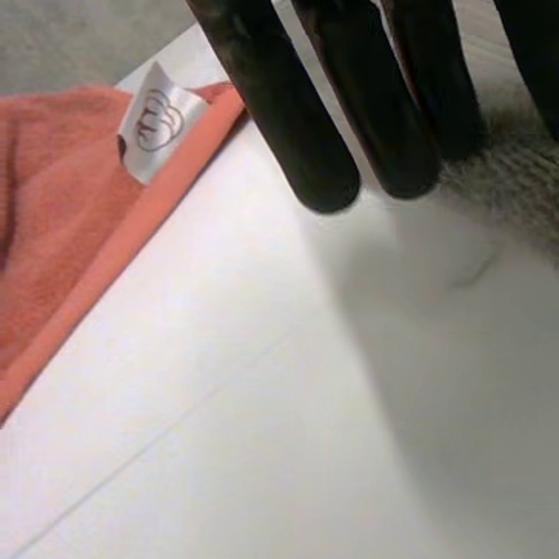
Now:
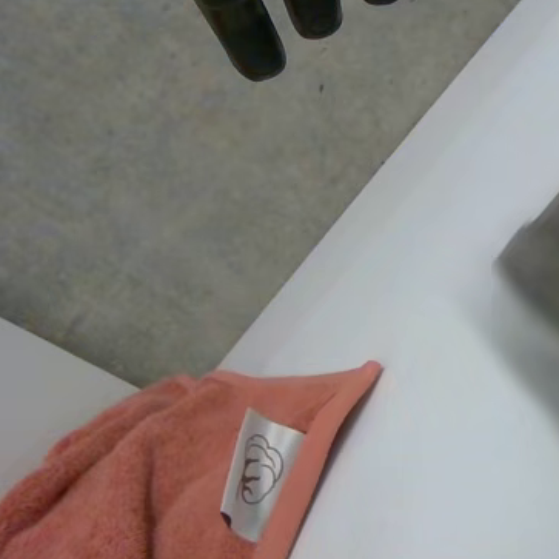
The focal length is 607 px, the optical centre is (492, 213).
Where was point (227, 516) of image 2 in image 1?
[123, 143]
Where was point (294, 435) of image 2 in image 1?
[199, 101]
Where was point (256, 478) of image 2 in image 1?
[152, 129]
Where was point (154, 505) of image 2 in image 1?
[17, 170]
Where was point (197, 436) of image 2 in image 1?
[71, 126]
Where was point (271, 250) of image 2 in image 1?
out of view
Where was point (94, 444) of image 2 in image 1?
out of view
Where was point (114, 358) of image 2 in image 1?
out of view
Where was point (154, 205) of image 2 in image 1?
out of view
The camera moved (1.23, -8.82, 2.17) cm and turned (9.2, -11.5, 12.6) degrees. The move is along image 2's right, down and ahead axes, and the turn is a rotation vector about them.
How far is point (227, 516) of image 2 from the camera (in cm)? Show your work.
In image 1: (123, 143)
Lens distortion: small
With the camera's turn undone = (123, 143) rotated by (-9.2, 11.5, -12.6) degrees = (276, 305)
Parallax in y = 305 - 516 = -211 px
Pixels from centre = 305 - 213 = 92 px
Depth = (focal length * move down - pixels from centre * move ahead) / parallax = (607 * (-8.82) - 92 * 2.17) / (-211) = (-5353.74 - 199.64) / (-211) = -5553.38 / (-211) = 26.3 cm
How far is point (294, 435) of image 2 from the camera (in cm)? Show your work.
In image 1: (199, 101)
Lens distortion: small
With the camera's turn undone = (199, 101) rotated by (-9.2, 11.5, -12.6) degrees = (333, 252)
Parallax in y = 252 - 435 = -183 px
Pixels from centre = 252 - 213 = 39 px
Depth = (focal length * move down - pixels from centre * move ahead) / parallax = (607 * (-8.82) - 39 * 2.17) / (-183) = (-5353.74 - 84.63) / (-183) = -5438.37 / (-183) = 29.7 cm
